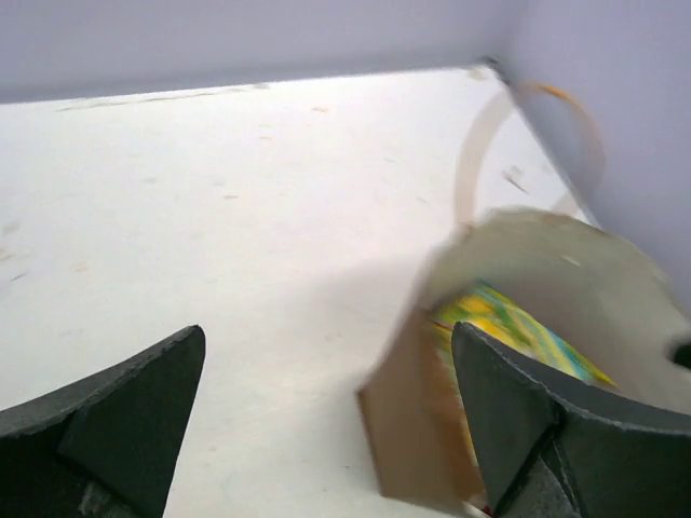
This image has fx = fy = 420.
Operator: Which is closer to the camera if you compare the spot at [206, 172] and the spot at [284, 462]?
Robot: the spot at [284, 462]
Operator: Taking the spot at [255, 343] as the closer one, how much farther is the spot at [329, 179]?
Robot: 123 millimeters
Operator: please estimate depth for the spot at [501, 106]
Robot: 749 millimeters
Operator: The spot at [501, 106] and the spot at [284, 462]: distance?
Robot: 671 millimeters
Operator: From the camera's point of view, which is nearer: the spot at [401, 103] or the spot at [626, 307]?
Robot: the spot at [626, 307]
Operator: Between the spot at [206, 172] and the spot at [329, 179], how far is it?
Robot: 170 millimeters
